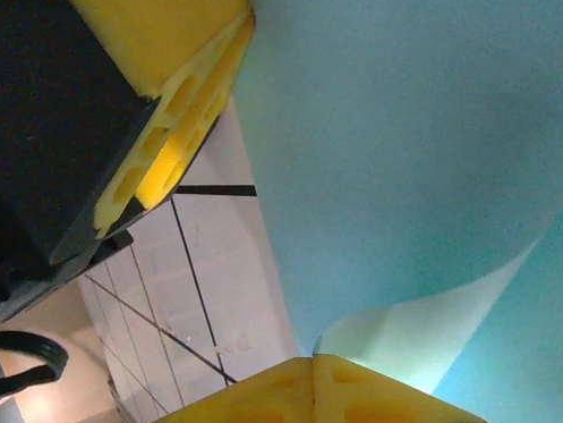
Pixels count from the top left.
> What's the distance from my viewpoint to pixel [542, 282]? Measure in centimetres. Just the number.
7.8
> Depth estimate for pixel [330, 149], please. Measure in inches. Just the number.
4.4
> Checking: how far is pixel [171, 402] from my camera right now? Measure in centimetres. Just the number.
35.8
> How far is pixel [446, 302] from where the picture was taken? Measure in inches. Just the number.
3.8
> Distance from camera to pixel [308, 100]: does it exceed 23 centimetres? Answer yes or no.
no
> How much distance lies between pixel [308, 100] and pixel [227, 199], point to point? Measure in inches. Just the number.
2.6
